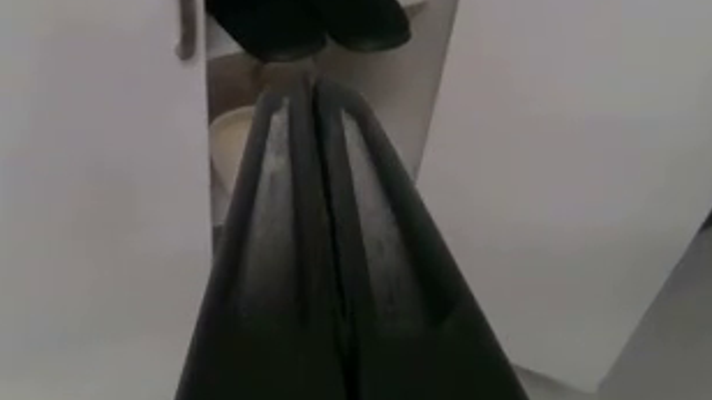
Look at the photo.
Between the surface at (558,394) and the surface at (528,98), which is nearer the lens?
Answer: the surface at (528,98)
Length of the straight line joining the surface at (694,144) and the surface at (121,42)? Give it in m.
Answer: around 0.453 m
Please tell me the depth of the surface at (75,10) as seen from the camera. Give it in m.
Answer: around 0.408 m
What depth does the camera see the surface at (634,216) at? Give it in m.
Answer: around 0.706 m
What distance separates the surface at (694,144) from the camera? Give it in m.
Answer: around 0.638 m
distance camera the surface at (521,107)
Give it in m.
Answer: around 0.660 m
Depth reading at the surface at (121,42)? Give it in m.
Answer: around 0.441 m
